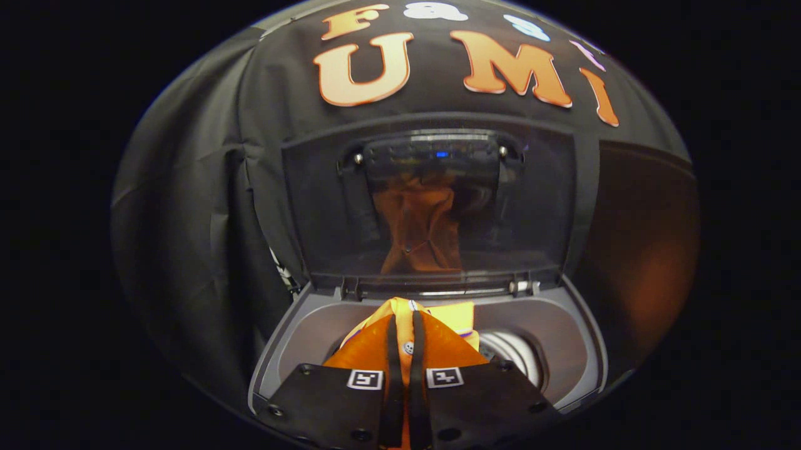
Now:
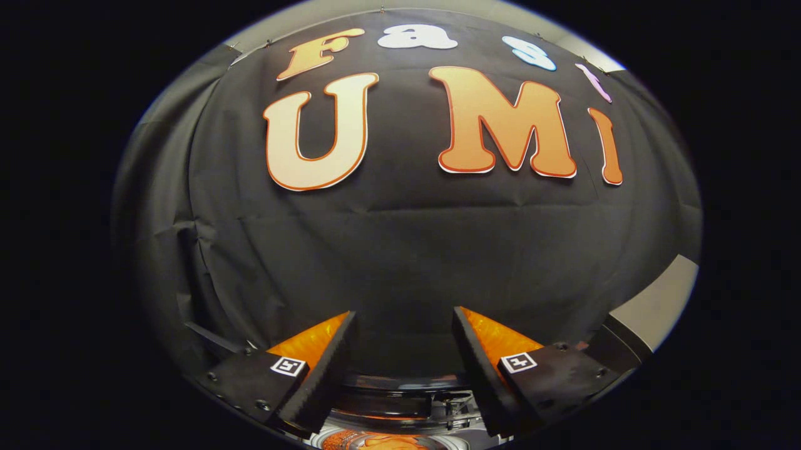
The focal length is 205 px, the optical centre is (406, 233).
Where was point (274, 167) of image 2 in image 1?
[327, 92]
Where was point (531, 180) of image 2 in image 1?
[535, 102]
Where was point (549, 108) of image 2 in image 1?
[544, 62]
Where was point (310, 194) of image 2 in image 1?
[361, 107]
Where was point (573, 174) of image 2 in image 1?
[569, 104]
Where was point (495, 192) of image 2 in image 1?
[509, 106]
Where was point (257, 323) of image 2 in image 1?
[294, 238]
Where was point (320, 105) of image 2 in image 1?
[366, 52]
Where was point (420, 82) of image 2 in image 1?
[444, 39]
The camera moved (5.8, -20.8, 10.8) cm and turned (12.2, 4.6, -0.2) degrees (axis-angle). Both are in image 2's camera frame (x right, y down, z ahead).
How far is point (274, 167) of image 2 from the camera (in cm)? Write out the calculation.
Match in image 1: (327, 92)
Lens distortion: too large to triangulate
Depth by eye ≈ 42.8 cm
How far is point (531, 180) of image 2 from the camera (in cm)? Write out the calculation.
Match in image 1: (535, 102)
Lens distortion: too large to triangulate
Depth by eye ≈ 39.4 cm
